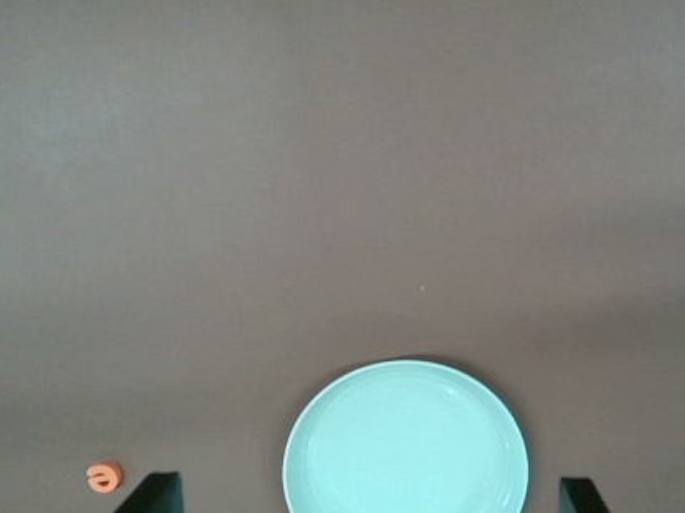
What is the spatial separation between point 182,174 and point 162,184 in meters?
0.02

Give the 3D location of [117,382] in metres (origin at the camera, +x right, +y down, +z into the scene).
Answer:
(-0.184, 0.104, 0.558)

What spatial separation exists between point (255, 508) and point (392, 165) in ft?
1.03

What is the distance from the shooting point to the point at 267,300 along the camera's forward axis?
530 mm

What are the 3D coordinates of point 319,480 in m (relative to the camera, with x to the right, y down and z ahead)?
(-0.019, 0.188, 0.546)

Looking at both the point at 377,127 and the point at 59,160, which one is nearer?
the point at 377,127

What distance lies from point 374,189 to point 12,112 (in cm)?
28.5

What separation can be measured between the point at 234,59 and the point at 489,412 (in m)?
0.34

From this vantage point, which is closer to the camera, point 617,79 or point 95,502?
point 617,79

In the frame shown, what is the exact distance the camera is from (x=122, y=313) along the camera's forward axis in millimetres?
547

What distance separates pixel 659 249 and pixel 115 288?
17.19 inches

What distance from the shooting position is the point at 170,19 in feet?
1.64

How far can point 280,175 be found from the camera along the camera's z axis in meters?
0.51

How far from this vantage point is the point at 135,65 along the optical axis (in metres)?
0.51

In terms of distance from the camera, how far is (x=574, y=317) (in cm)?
50.3

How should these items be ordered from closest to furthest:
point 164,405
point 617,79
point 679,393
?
point 617,79
point 679,393
point 164,405

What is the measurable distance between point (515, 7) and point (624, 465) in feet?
1.25

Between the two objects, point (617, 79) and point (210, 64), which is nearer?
point (617, 79)

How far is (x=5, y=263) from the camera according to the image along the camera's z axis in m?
0.55

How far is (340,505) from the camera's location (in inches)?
21.61

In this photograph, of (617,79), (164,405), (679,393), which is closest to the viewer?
(617,79)

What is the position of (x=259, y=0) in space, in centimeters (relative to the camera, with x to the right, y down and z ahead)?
(-6.1, -19.1, 49.1)

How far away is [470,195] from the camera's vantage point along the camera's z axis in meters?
0.50
